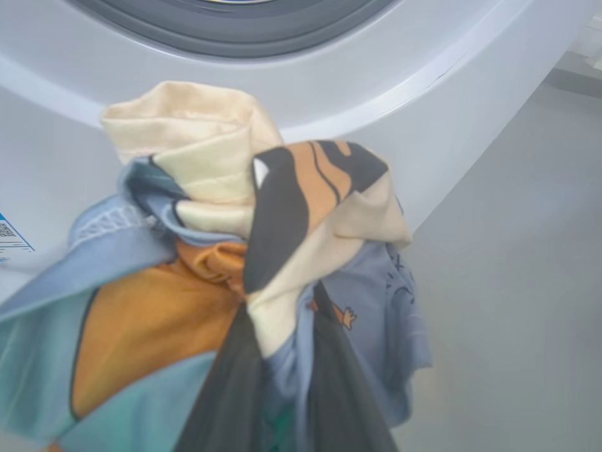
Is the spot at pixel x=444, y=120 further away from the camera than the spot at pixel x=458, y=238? nope
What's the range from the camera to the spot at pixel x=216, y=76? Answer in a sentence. The distance from the camera to the spot at pixel x=216, y=76 is 23.3 centimetres.
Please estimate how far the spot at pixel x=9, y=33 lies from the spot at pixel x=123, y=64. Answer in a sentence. The 3D distance between the spot at pixel x=9, y=33 and the spot at pixel x=123, y=64 comes to 6.5 centimetres.
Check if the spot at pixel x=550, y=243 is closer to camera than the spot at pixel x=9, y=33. nope
